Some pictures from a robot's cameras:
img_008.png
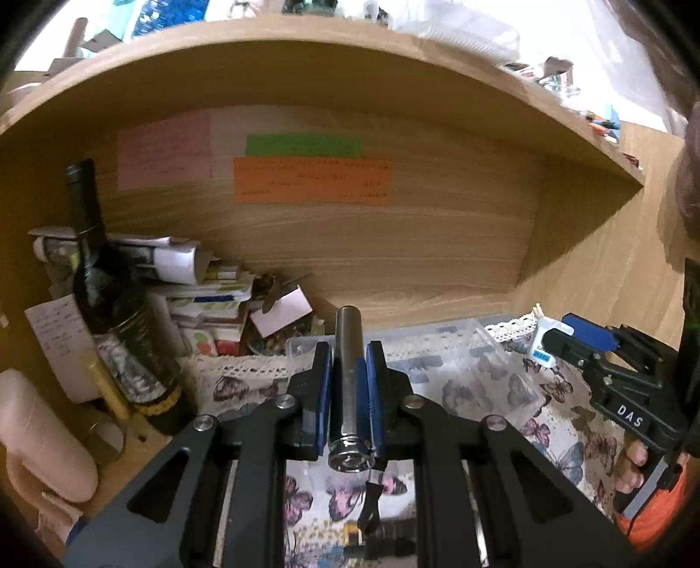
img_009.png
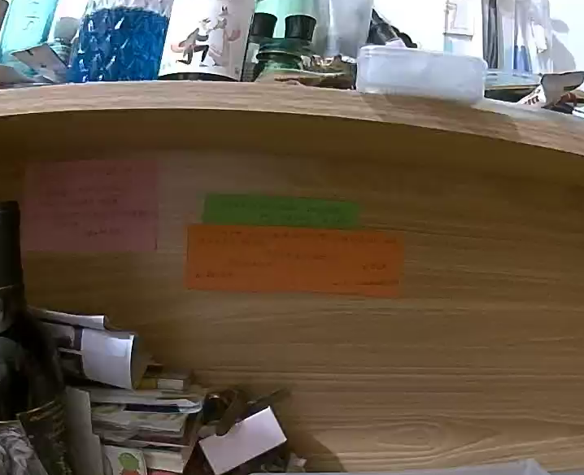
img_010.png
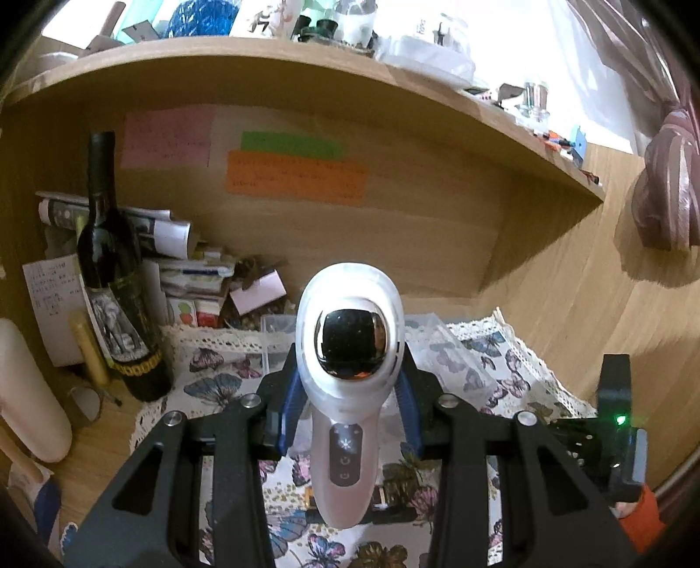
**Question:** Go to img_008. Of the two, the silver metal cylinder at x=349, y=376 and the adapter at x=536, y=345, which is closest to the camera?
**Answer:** silver metal cylinder

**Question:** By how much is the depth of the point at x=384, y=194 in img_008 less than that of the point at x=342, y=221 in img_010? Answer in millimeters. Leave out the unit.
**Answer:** 58

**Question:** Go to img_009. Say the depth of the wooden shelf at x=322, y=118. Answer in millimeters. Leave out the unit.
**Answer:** 260

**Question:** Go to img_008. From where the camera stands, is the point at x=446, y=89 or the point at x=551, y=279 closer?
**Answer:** point at x=446, y=89

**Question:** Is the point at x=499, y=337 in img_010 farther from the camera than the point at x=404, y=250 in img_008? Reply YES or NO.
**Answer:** YES

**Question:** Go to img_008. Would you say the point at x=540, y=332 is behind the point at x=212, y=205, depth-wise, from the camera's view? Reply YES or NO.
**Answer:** NO

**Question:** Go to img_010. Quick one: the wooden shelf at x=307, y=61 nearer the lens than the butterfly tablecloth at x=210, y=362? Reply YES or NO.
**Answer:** YES

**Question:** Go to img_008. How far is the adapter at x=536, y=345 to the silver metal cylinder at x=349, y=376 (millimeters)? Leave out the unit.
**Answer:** 161

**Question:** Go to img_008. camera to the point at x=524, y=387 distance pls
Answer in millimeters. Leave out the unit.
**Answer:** 323

